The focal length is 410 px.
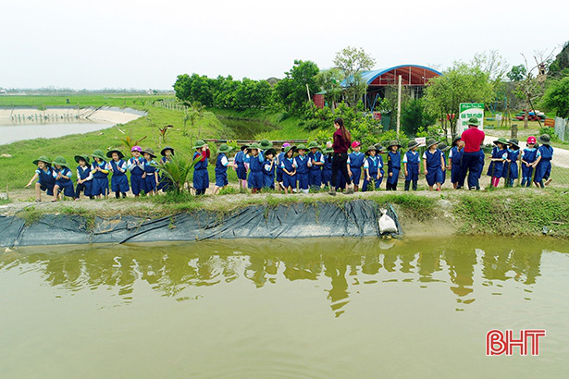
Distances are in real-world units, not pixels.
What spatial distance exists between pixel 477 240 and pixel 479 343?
3618 mm

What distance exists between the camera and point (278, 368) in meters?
4.36

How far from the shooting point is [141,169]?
931 centimetres

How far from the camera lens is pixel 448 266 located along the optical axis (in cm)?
682

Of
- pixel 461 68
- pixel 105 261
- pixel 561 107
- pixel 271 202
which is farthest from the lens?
pixel 561 107

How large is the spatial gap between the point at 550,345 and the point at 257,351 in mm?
3303

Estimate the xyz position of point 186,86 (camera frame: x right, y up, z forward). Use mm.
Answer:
(-13540, 14243, 56906)

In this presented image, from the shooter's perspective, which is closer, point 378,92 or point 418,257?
point 418,257

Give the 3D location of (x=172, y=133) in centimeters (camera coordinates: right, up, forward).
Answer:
(-720, 360, 2650)

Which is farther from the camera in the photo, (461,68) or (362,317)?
(461,68)

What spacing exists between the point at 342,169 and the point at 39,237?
619cm

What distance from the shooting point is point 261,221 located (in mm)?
8328

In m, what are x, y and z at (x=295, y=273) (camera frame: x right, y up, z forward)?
(0.18, -1.36, 6.70)

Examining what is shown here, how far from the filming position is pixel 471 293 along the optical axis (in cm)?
588

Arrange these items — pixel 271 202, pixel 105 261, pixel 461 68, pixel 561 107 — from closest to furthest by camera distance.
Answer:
1. pixel 105 261
2. pixel 271 202
3. pixel 461 68
4. pixel 561 107

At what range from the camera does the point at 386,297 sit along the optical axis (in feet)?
19.1

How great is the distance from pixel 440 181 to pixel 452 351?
216 inches

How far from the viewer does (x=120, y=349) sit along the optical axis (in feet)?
15.5

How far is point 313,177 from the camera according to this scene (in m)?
9.84

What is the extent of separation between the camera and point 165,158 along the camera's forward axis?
8719 mm

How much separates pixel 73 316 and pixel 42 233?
3307mm

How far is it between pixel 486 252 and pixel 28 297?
24.5ft

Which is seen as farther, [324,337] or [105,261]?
[105,261]
